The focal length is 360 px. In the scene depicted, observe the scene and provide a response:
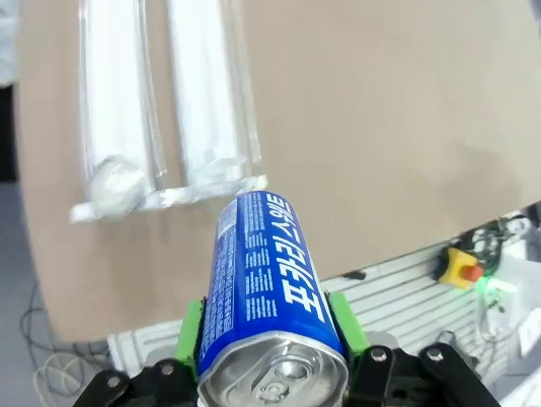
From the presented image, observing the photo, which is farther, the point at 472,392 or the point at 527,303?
the point at 527,303

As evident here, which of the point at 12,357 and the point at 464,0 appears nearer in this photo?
the point at 464,0

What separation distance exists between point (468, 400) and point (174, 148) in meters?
0.42

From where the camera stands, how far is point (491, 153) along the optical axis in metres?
0.65

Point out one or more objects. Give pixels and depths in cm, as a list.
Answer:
- blue can [267,277]: 12.6 cm

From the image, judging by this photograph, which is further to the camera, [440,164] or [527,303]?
[527,303]

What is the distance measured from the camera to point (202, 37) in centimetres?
45.0

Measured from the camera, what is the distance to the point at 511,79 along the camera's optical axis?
0.68 meters

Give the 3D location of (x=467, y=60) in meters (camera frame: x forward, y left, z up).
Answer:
(0.627, -0.397, 0.289)

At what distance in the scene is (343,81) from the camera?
528 mm

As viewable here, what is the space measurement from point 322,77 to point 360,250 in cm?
26.4

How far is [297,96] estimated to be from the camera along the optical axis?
0.50 metres

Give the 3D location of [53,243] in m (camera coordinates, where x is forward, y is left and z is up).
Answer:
(0.396, 0.268, -0.047)

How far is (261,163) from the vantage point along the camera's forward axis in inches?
19.17

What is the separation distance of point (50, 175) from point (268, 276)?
15.17 inches

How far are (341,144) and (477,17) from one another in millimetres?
493

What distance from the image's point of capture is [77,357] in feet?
3.86

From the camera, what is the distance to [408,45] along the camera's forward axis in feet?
1.88
